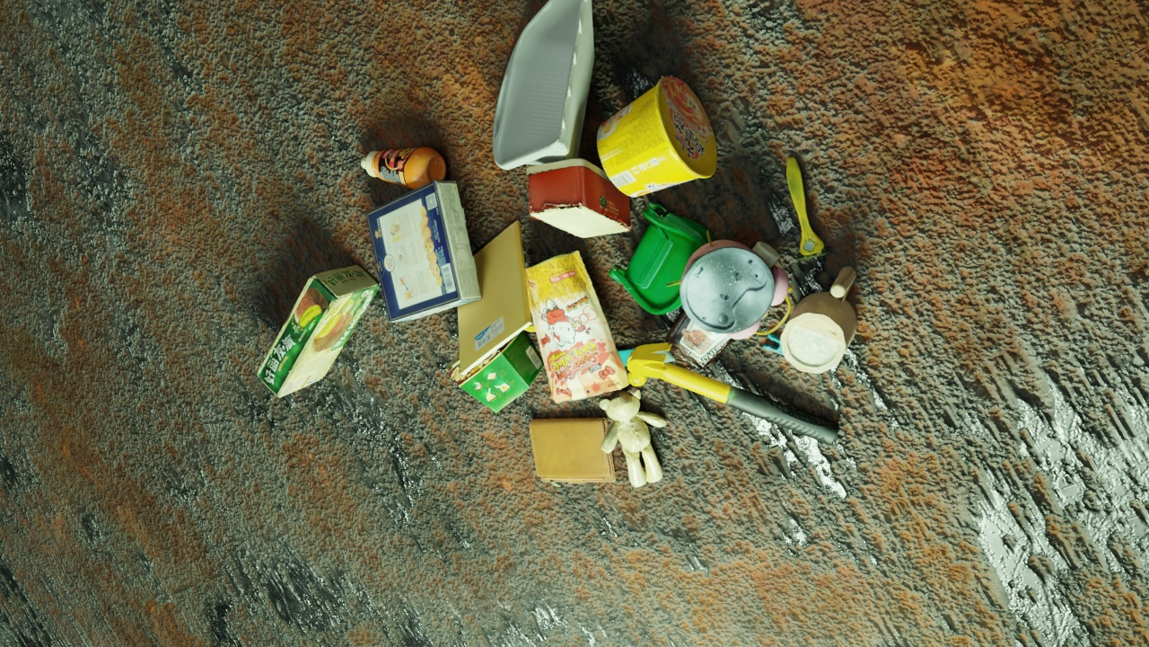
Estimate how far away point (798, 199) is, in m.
1.045
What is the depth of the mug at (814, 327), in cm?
104.3
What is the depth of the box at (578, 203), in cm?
110.0
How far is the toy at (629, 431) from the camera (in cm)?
123.0
